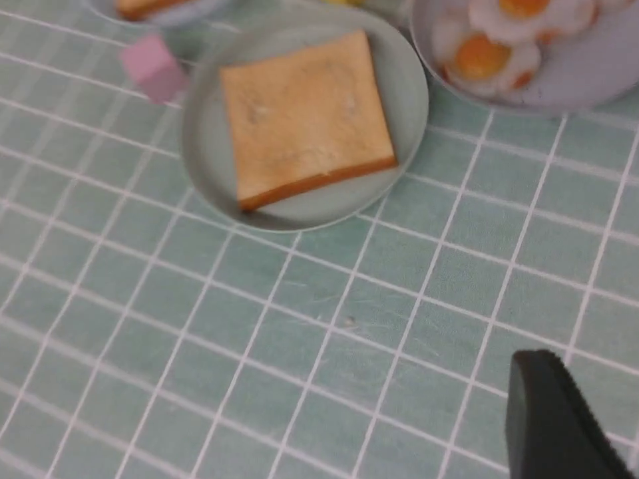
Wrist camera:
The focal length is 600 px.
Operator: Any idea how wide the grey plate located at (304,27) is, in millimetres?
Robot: 194 mm
